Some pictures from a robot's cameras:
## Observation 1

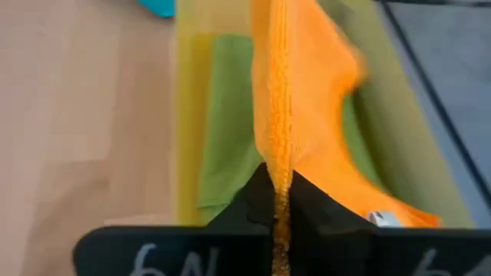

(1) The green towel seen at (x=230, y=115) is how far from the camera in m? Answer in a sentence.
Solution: That's 0.234 m.
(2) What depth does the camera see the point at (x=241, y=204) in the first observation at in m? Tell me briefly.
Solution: Estimated at 0.068 m.
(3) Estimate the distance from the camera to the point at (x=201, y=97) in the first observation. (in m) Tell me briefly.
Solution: 0.235 m, roughly.
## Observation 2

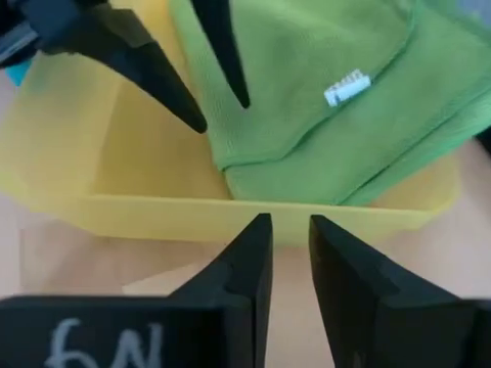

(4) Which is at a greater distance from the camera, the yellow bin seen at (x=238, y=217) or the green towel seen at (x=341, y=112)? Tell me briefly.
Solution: Farther: the green towel
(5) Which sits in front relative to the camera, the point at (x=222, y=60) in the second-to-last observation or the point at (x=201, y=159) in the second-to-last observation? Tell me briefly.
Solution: Looks like the point at (x=201, y=159) in the second-to-last observation.
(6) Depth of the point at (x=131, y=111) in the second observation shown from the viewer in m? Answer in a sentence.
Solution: It's about 0.226 m away.
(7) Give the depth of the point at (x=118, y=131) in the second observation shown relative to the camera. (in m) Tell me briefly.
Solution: Depth: 0.219 m.
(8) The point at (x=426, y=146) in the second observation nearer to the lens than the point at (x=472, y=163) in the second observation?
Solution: Yep
